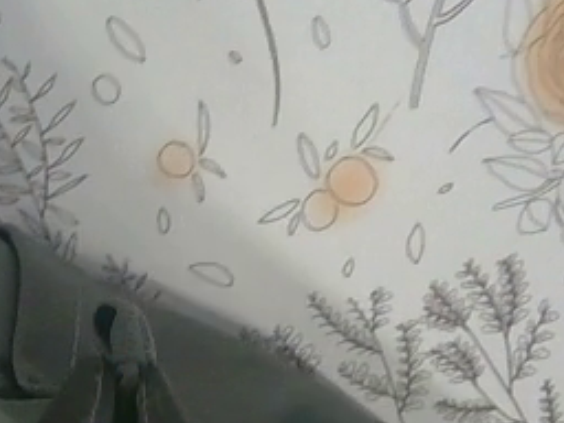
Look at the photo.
The camera is separated from the spot at pixel (34, 247) by 18.9cm.
From the viewpoint of this photo, the spot at pixel (525, 219) is 22.6cm away.
Looking through the camera, the spot at pixel (344, 291) is about 21.7cm away.
The scene depth at the spot at pixel (413, 329) is 22.7cm.
Measured from the camera, the spot at pixel (36, 351) is 18.4cm away.
